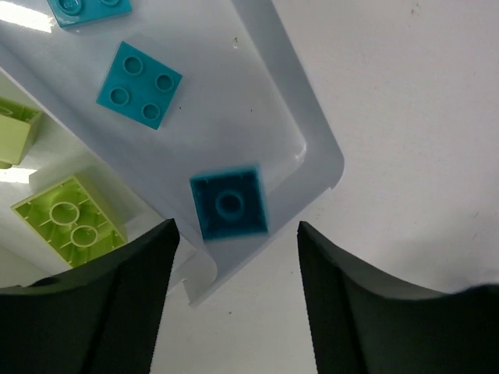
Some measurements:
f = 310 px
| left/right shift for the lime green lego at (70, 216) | 8.5 cm to the left |
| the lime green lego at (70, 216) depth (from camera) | 15.4 cm |
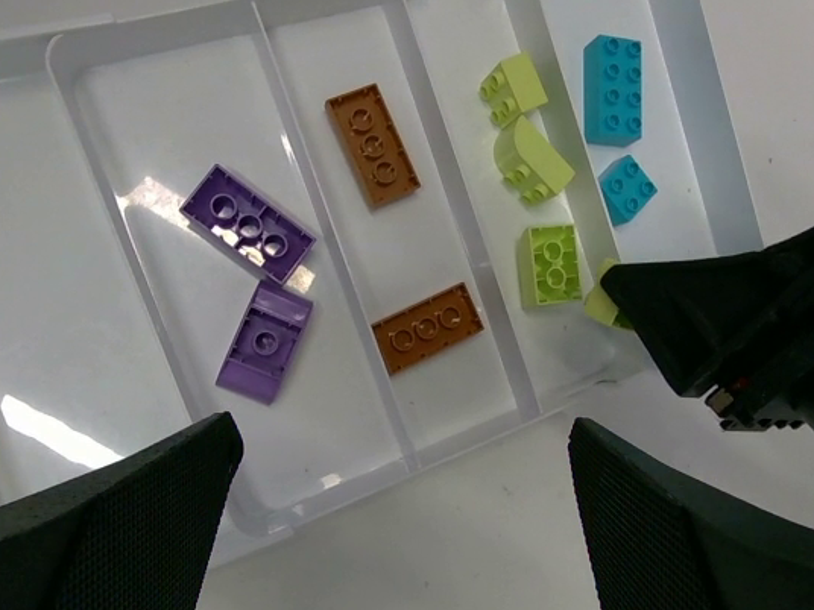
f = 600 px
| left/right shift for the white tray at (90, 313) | 17.3 cm to the left |
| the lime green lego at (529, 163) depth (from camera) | 34.7 cm |
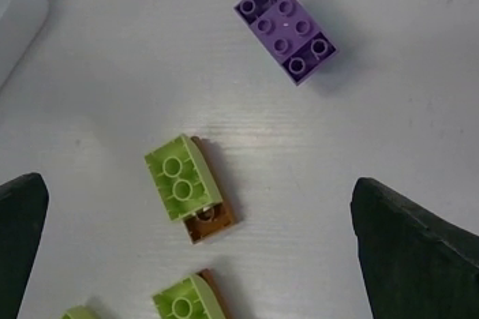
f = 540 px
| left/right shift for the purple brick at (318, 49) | 6.3 cm to the right |
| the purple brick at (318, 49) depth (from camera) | 30.8 cm |
